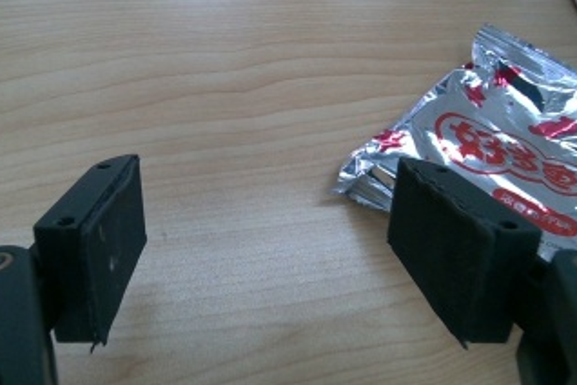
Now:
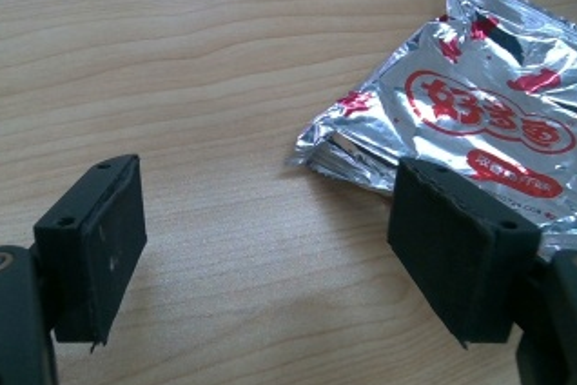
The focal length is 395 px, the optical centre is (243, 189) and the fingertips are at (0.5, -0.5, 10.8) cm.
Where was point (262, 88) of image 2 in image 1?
[304, 122]
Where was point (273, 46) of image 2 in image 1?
[314, 84]
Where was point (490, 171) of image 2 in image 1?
[514, 209]
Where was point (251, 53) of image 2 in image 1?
[294, 90]
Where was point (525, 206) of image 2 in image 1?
[547, 242]
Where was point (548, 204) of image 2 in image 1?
[569, 242]
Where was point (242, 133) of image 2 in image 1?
[287, 162]
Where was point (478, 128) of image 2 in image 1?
[502, 168]
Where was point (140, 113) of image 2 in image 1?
[196, 139]
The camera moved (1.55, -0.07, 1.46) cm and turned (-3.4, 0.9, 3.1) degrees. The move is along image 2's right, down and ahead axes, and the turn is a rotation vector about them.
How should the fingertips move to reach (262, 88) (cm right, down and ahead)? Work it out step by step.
In image 1: (304, 122)
Lens distortion: small
Without the rotation = (304, 122) rotated by (3.4, -0.9, -3.1) degrees = (294, 95)
Disparity in x = 294 − 262 = 32 px
Pixels from centre = 294 − 243 = 51 px
Depth = (focal length × move right − pixels from centre × move ahead) / disparity = (395 × 1.55 − 51 × 1.46) / 32 = (612.25 − 74.46) / 32 = 537.79 / 32 = 16.8 cm
Right of the camera = (x − centre x) × depth / focal length = (262 − 243) × 16.8 / 395 = 0.8 cm
Down from the camera = (y − centre y) × depth / focal length = (88 − 189) × 16.8 / 395 = -4.3 cm
Offset = (right, down, depth) − fingertips = (0.8, -4.3, 16.8) − (0.5, -0.5, 10.8) = (0.3, -3.8, 6.0) cm
Between the fingers? no
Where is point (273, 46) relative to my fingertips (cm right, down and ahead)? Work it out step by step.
In image 1: (314, 84)
Lens distortion: small
Without the rotation = (314, 84) rotated by (3.4, -0.9, -3.1) degrees = (302, 55)
Disparity in x = 302 − 273 = 29 px
Pixels from centre = 302 − 243 = 59 px
Depth = (focal length × move right − pixels from centre × move ahead) / disparity = (395 × 1.55 − 59 × 1.46) / 29 = (612.25 − 86.14) / 29 = 526.11 / 29 = 18.1 cm
Right of the camera = (x − centre x) × depth / focal length = (273 − 243) × 18.1 / 395 = 1.4 cm
Down from the camera = (y − centre y) × depth / focal length = (46 − 189) × 18.1 / 395 = -6.6 cm
Offset = (right, down, depth) − fingertips = (1.4, -6.6, 18.1) − (0.5, -0.5, 10.8) = (0.9, -6.1, 7.3) cm
Between the fingers? no
